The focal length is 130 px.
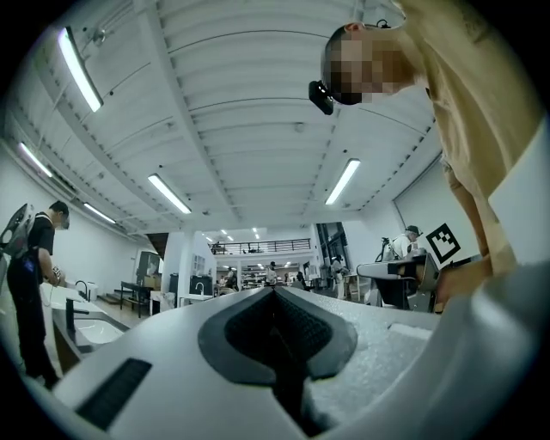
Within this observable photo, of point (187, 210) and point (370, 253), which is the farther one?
point (370, 253)

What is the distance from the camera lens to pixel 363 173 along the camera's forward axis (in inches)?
94.11

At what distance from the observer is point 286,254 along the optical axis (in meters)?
4.947

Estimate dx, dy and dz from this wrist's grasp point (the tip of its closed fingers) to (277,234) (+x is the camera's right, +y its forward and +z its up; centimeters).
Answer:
(9.8, 499.2, -51.0)

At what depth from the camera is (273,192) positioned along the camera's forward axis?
9.321 feet

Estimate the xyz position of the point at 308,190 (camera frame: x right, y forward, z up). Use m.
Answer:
(0.790, 2.872, 0.682)

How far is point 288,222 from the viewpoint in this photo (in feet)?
12.712

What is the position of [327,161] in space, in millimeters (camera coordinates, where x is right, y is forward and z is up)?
(931, 2056, 1015)

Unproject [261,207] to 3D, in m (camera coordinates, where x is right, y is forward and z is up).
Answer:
(-0.338, 3.399, 0.331)

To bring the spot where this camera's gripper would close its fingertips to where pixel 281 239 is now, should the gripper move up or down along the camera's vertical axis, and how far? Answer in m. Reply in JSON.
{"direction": "down", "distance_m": 0.705}

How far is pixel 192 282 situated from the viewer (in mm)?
3143

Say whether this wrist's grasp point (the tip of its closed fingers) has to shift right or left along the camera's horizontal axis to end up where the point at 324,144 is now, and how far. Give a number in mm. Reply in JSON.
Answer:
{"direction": "right", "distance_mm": 781}

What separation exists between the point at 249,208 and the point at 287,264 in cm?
302.8

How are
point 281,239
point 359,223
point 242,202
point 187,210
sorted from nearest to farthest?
point 187,210
point 242,202
point 359,223
point 281,239

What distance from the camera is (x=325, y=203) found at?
274.9 cm

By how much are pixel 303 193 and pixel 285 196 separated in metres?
0.432

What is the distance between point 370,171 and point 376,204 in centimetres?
135.4

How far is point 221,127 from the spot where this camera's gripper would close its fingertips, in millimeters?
1995

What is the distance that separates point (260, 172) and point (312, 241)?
12.245 feet

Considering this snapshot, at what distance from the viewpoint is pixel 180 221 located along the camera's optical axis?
364.3 cm

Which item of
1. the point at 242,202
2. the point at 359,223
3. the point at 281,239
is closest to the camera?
the point at 242,202

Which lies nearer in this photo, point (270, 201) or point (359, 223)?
point (270, 201)

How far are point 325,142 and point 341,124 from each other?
0.397m

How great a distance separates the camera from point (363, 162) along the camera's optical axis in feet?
7.007

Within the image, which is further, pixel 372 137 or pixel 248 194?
pixel 248 194

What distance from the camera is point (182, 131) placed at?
3.938 feet

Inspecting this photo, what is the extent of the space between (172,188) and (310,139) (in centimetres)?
285.9
